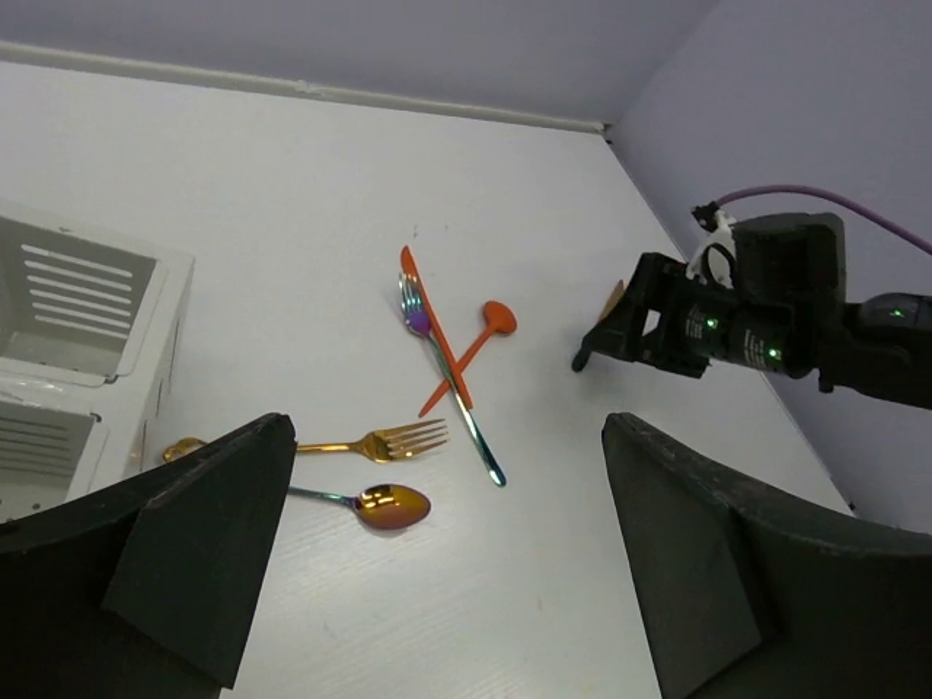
(1) To slide the orange-red plastic knife @ (437, 332) until it touches the white slotted plastic cutlery caddy @ (88, 313), which way, left or right, must the orange-red plastic knife @ (437, 332) be pushed as seen in the image?
Options: right | left
Solution: left
(2) To slide the white slotted plastic cutlery caddy @ (88, 313) to the nearest side edge of the photo, which way should it move, left or right?
Options: right | left
Solution: left
(3) If the picture were mirrored top-to-bottom, would the gold metal fork @ (372, 441) then sit nearer the top edge than the white slotted plastic cutlery caddy @ (88, 313)?
Options: no | yes
Solution: yes
